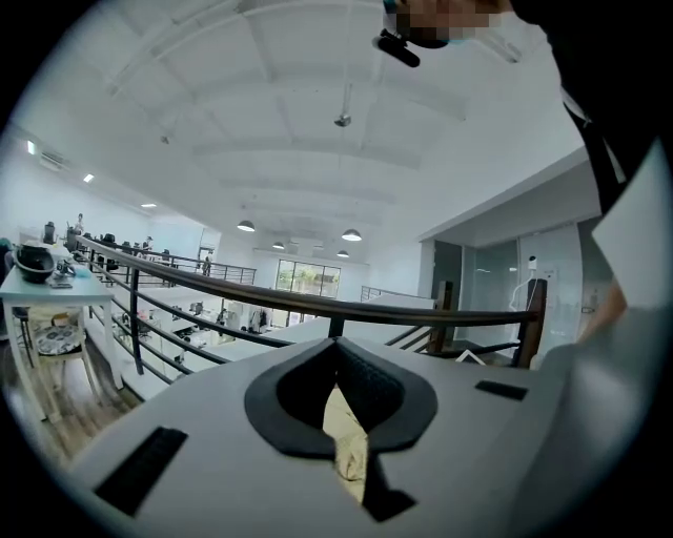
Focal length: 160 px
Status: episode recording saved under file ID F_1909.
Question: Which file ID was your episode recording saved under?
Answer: The recording was saved under file ID F_1909.

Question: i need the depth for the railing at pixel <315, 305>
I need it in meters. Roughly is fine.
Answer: 0.6 metres.

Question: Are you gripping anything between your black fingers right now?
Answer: No, I don't see any object held between my fingers.

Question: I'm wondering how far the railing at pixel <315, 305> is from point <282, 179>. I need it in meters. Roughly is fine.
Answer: 4.3 metres.

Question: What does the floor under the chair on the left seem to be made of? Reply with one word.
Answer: Wood

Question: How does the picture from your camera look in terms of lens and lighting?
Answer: It's a bright indoor view with strong fisheye distortion and dark, rounded corners.

